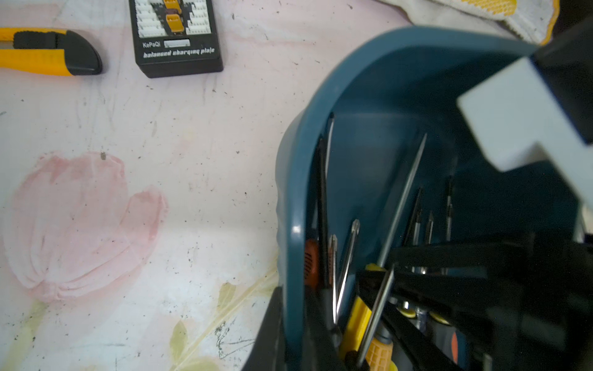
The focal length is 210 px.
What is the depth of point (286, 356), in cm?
7.0
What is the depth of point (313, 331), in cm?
6.8
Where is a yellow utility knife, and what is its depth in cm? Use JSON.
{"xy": [48, 50], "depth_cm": 16.5}
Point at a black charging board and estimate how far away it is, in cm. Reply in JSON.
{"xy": [170, 53], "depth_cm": 17.7}
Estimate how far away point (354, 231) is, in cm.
15.8
